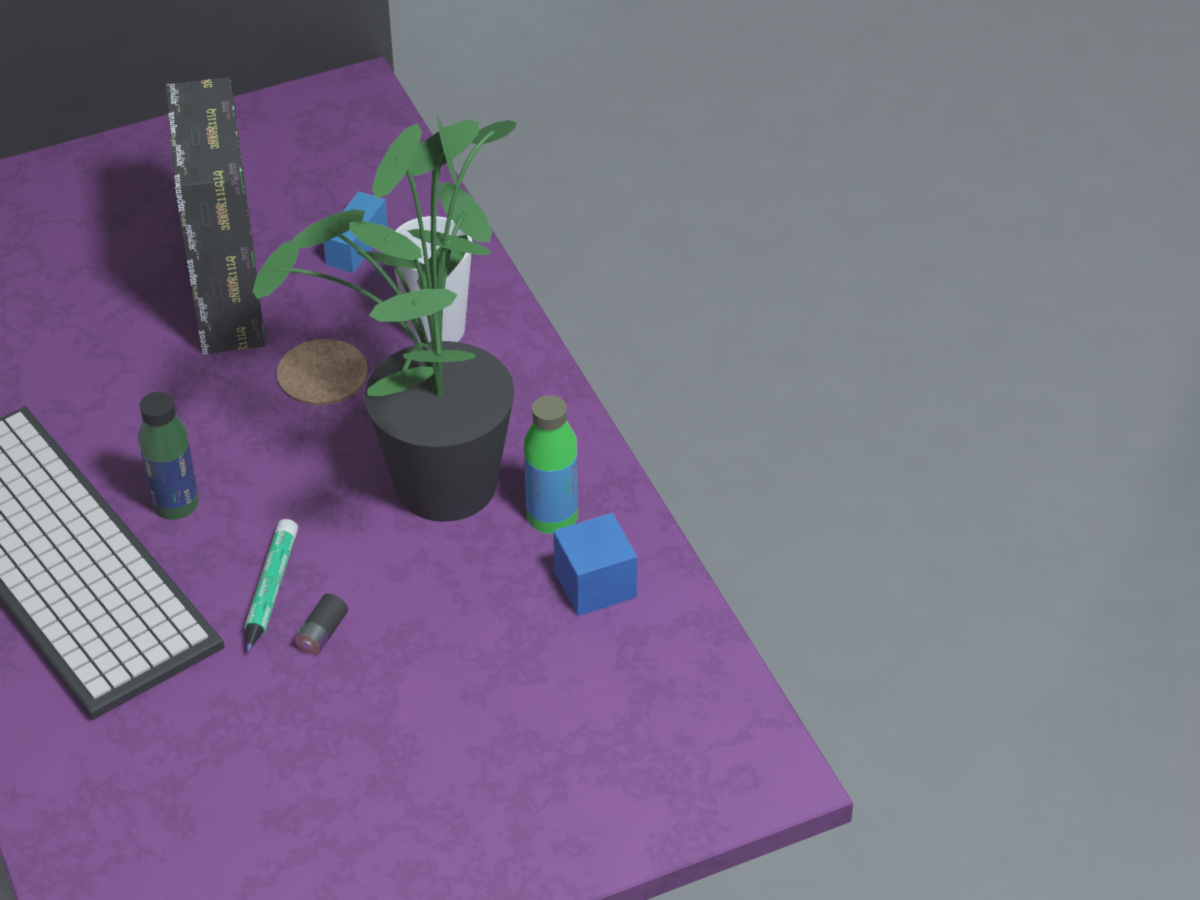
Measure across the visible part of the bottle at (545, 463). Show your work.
Physical span ≈ 4.5 cm
Opposite edges: (525, 464), (576, 463)
Apparent span = √((576 − 525)² + (464 − 463)²) = 51 px
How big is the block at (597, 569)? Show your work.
Physical span ≈ 7.6 cm
Opposite edges: (582, 522), (609, 605)
Apparent span = √((609 − 582)² + (605 − 522)²) = 87 px
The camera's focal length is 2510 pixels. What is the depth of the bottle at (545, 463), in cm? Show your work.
Depth = focal length × physical span / apparent span = 2510 × 4.5 / 51 = 221.5 cm
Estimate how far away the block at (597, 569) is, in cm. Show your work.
Depth = focal length × physical span / apparent span = 2510 × 7.6 / 87 = 219.3 cm
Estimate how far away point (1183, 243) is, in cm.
347.4
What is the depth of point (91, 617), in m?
2.171
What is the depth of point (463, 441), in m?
2.174
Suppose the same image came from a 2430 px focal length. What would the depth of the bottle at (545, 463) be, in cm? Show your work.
Depth = focal length × physical span / apparent span = 2430 × 4.5 / 51 = 214.4 cm
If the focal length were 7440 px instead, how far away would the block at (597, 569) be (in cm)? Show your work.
Depth = focal length × physical span / apparent span = 7440 × 7.6 / 87 = 649.9 cm
